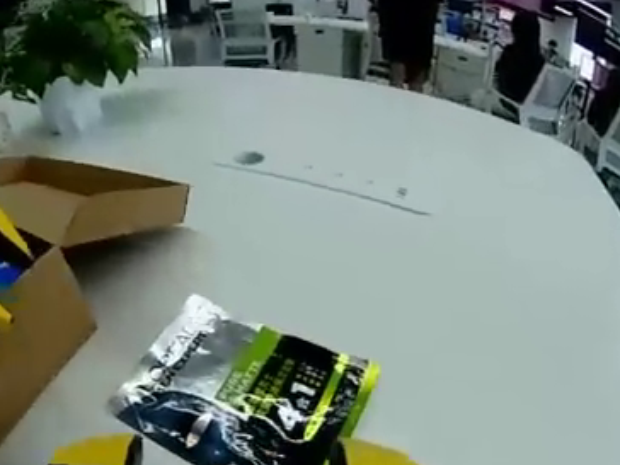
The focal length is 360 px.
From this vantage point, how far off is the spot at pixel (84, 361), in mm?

226mm

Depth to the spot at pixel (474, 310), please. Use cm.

31cm

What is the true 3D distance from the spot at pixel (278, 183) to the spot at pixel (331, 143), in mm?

156mm

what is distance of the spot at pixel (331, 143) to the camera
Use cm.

57cm

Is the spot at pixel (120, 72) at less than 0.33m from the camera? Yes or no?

no

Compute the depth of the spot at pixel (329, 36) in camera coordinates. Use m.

2.76m

